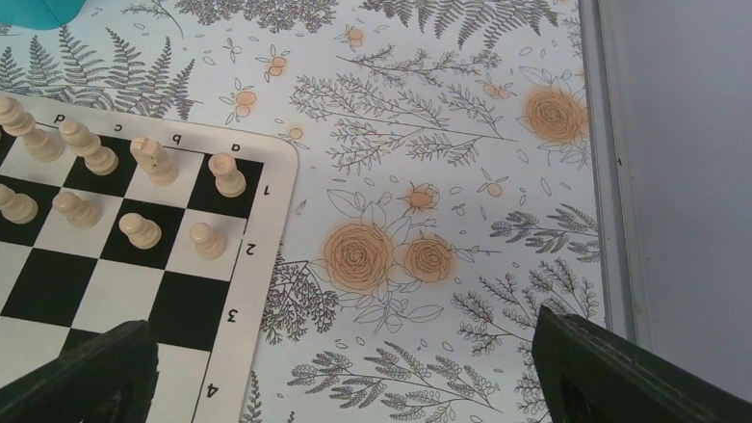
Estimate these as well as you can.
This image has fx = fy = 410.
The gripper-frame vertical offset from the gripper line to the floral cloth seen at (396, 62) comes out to 3.1 centimeters up.
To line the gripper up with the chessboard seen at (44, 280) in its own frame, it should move 16.6 centimeters to the left and 6.4 centimeters down.
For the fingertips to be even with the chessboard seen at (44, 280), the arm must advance 10.2 centimeters.
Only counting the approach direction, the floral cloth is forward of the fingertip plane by 23.8 centimeters.
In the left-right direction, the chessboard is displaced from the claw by 16.6 centimeters to the left.
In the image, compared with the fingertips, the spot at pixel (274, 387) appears lower.
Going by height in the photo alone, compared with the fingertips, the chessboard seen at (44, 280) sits higher.
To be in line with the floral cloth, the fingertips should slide 2.8 centimeters to the right.
